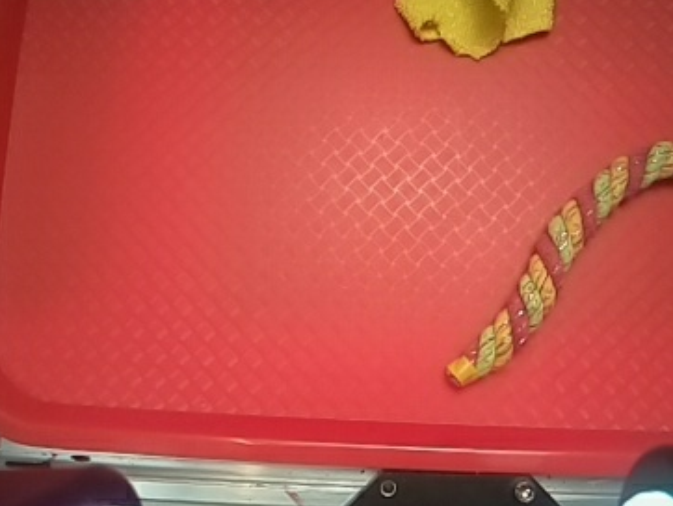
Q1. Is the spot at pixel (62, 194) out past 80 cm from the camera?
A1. Nope.

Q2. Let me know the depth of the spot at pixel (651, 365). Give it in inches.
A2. Roughly 11.8 in.

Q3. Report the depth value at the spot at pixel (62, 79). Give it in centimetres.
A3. Roughly 35.0 cm.

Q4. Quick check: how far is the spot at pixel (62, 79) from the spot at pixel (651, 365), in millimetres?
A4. Roughly 354 mm.

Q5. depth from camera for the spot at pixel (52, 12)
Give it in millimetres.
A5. Roughly 358 mm.

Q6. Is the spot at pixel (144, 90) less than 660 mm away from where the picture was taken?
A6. Yep.

